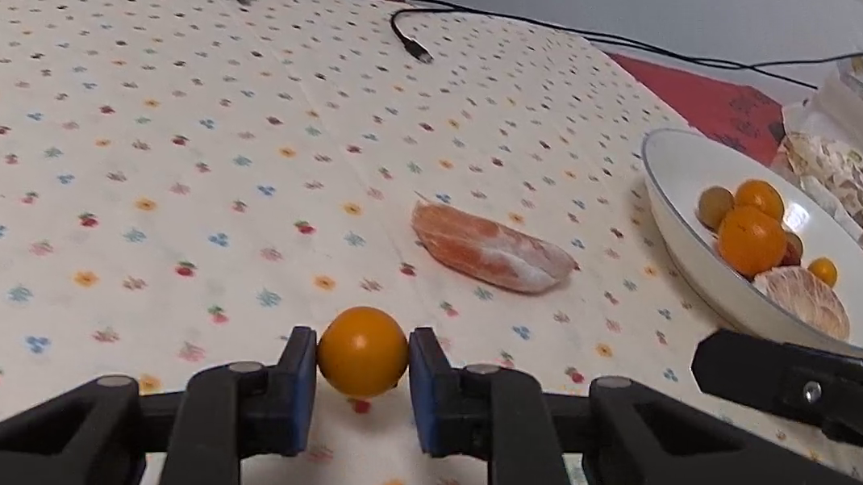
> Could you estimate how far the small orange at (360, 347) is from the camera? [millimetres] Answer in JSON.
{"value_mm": 146}
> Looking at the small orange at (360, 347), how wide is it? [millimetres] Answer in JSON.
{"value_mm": 23}
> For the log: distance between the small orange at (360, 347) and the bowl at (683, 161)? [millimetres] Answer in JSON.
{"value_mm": 308}
